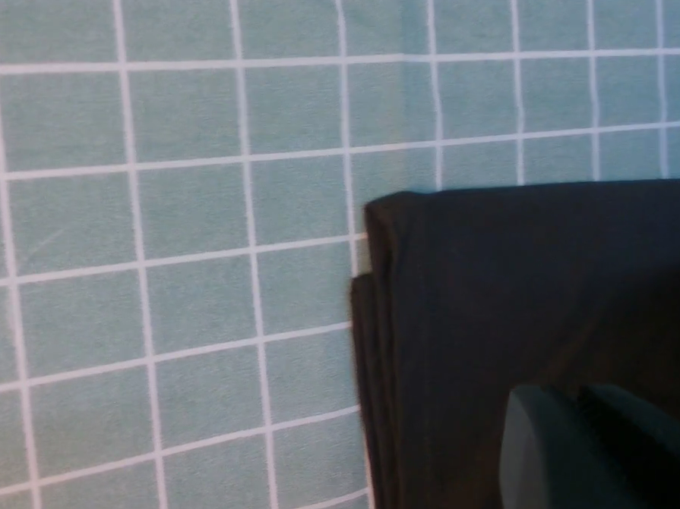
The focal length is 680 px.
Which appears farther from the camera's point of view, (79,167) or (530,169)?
(530,169)

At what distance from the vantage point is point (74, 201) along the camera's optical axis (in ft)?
0.858

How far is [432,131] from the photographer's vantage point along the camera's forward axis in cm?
32.4

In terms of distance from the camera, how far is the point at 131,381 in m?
0.272

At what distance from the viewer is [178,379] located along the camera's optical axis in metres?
0.280

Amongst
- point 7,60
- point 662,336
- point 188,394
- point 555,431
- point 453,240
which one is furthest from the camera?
point 662,336

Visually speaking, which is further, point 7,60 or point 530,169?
point 530,169

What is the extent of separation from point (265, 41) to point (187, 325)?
0.124 m

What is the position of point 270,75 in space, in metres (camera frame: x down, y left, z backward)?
(-0.076, 0.029, -0.291)

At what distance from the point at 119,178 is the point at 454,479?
0.207m

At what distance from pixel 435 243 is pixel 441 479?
0.112m

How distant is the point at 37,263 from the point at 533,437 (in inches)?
8.34

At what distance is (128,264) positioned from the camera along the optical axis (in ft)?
0.886

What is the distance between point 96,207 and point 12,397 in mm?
79

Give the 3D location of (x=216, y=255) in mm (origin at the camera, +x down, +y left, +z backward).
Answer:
(0, 52, -284)

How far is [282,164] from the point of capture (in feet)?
0.967

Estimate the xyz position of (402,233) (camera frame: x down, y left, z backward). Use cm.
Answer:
(-1.0, -2.8, -31.1)

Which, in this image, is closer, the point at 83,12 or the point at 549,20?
the point at 83,12

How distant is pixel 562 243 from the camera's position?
0.351 metres

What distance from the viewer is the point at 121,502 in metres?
0.271

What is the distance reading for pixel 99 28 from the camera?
263 millimetres

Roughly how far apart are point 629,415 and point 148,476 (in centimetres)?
22.0

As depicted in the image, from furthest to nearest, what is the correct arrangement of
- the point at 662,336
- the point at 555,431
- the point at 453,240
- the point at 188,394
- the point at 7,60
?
the point at 662,336 → the point at 453,240 → the point at 188,394 → the point at 7,60 → the point at 555,431
